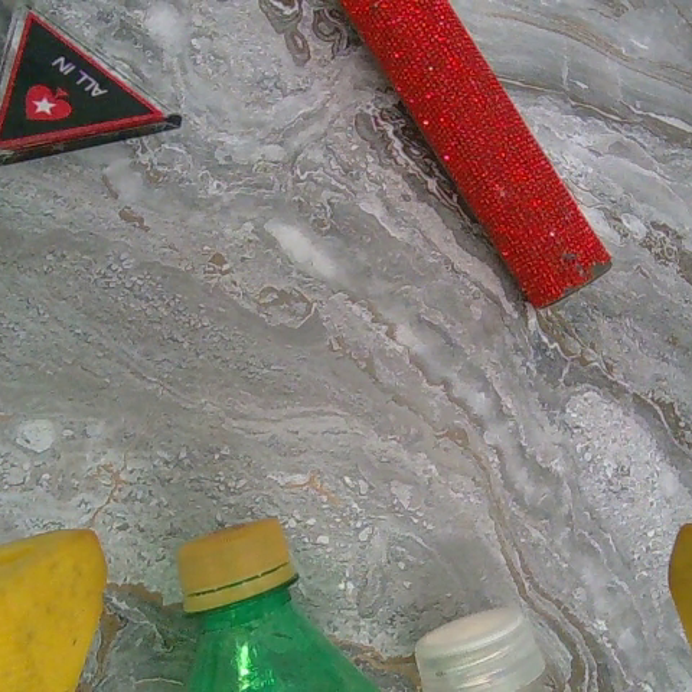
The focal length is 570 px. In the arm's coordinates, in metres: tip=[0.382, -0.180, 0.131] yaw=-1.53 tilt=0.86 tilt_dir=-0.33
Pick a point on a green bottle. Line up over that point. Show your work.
Green bottle: at (247, 635)
Spot straight below the gripper: (283, 553)
Gap right in the image ≈ -0.009 m
Gap up in the image ≈ -0.020 m
Image right, in the arm's axes = (cos(yaw), sin(yaw)) = (cos(-1.53), sin(-1.53)) = (0.041, -0.999)
Image up, in the arm's axes = (-sin(yaw), cos(yaw)) = (0.999, 0.041)
Move = gap right × image right + gap up × image up = -0.009 × (0.041, -0.999) + (-0.020) × (0.999, 0.041) = (-0.020, 0.008) m
Goal = tip + move = (0.382, -0.180) + (-0.020, 0.008) = (0.362, -0.172) m
Distance to move = √((-0.020)² + 0.008²) = 0.022 m
Lined up to begin with (within 0.02 m)? 0.022 ≥ 0.02, so no
